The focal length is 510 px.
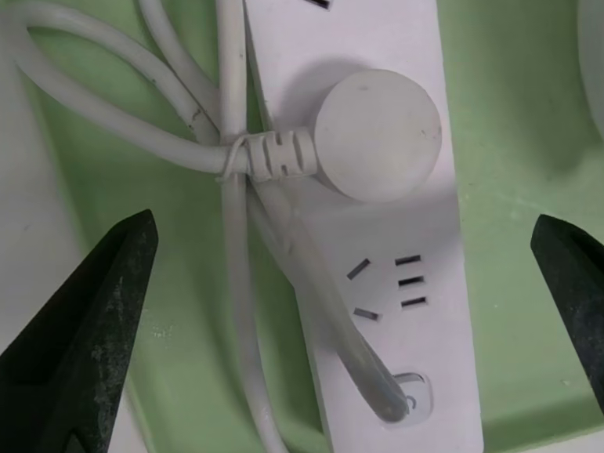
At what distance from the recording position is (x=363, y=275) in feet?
0.467

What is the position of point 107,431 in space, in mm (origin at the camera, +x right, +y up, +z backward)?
(-35, -37, -89)

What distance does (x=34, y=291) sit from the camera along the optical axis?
16.7 cm

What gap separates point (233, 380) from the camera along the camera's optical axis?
17.8cm

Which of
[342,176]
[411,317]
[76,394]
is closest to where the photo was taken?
[76,394]

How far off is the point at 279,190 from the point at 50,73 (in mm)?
68

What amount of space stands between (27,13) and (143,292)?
9.0cm

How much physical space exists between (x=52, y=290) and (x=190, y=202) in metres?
0.055

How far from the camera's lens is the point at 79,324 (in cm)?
8.4

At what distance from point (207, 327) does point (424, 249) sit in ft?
0.260

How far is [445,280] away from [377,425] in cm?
5.0

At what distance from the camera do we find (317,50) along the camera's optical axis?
0.423 ft

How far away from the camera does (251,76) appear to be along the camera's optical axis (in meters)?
0.146

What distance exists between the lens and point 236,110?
12.5 centimetres

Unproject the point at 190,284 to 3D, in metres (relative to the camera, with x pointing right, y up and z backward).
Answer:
(-0.037, -0.020, -0.170)

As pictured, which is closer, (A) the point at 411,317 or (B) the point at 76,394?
(B) the point at 76,394

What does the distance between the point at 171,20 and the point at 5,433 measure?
12.5 centimetres

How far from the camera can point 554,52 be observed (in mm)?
167

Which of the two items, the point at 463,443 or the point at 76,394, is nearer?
the point at 76,394

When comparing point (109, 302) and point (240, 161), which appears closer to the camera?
point (109, 302)

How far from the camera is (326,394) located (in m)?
0.149

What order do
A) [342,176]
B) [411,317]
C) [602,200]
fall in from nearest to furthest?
[342,176] < [411,317] < [602,200]

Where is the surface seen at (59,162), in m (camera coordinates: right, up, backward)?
(-0.076, 0.020, -0.159)
